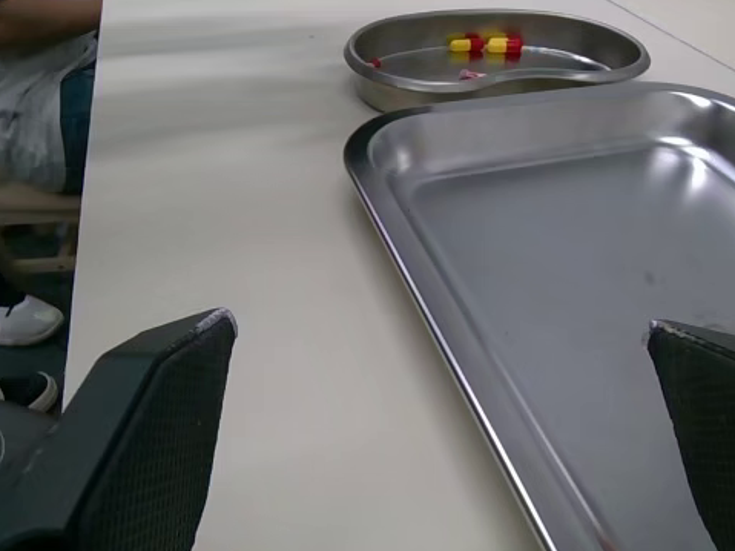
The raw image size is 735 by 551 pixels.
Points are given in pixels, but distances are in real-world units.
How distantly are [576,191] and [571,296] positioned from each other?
0.07m

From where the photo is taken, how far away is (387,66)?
0.37 metres

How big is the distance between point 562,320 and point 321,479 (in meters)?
0.10

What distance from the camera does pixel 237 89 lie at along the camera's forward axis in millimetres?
353

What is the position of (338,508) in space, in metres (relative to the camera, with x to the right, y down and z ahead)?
(-0.008, 0.061, 0.154)

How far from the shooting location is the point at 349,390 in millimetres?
184

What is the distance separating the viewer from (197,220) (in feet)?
0.84

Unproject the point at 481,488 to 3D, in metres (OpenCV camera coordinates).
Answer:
(0.030, 0.057, 0.158)

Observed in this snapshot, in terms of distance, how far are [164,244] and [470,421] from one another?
14.1cm

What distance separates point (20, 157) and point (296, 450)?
1.01m

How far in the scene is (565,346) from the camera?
19.7 cm

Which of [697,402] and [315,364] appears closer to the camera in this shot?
[697,402]

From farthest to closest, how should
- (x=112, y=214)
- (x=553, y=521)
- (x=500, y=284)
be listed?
(x=112, y=214), (x=500, y=284), (x=553, y=521)

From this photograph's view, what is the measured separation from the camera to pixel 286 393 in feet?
0.60

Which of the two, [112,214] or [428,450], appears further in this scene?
[112,214]

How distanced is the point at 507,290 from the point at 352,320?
5.8 cm

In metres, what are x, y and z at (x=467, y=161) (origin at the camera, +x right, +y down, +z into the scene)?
(0.046, -0.053, 0.281)

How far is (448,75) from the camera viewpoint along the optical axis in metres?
0.37

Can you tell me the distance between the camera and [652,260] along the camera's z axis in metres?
0.23

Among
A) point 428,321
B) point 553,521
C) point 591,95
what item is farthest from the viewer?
point 591,95

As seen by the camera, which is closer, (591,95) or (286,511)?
(286,511)

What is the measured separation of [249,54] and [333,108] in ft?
0.31

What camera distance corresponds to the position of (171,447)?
7.3cm
